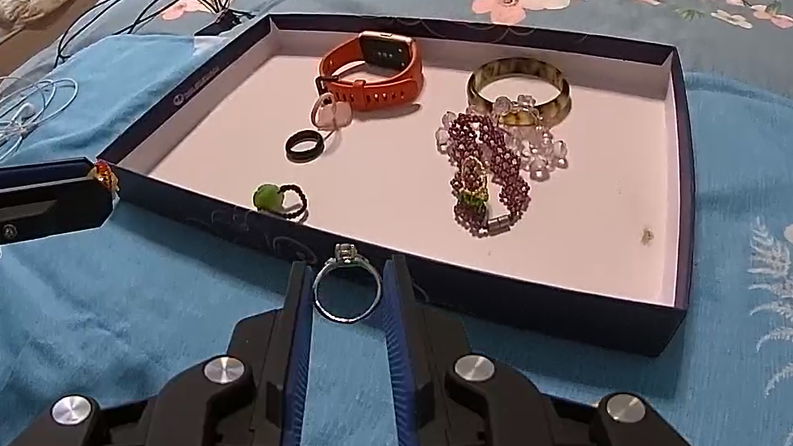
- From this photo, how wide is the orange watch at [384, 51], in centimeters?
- 6.8 centimeters
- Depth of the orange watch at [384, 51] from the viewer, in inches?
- 12.9 inches
